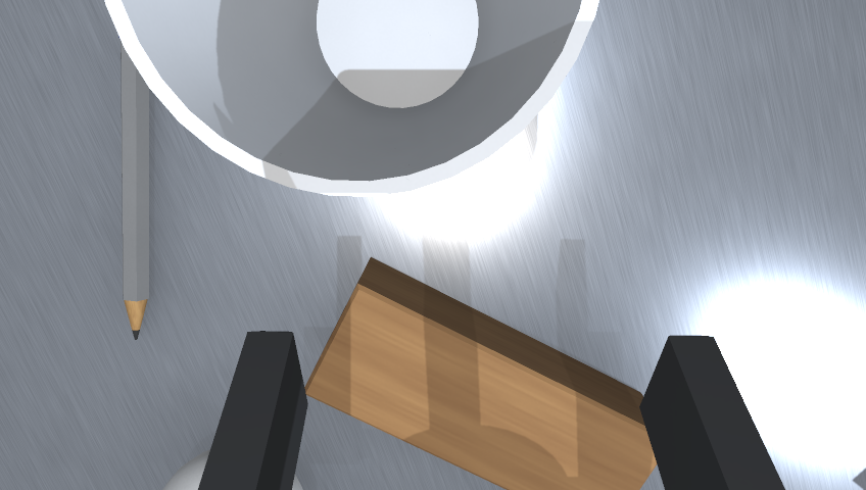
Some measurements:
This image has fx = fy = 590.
(1) Robot, how far are your fingertips from the pencil at (135, 190)?
Solution: 16.1 cm
(2) Robot, how far are your fingertips from the block at (478, 391)?
Solution: 8.9 cm
(3) Robot, how far are your fingertips from the point at (782, 408)?
Solution: 18.9 cm
(4) Robot, how far are your fingertips from the point at (826, 52)?
Solution: 18.6 cm
(5) Robot, how far are your fingertips from the point at (467, 389)?
Solution: 8.8 cm
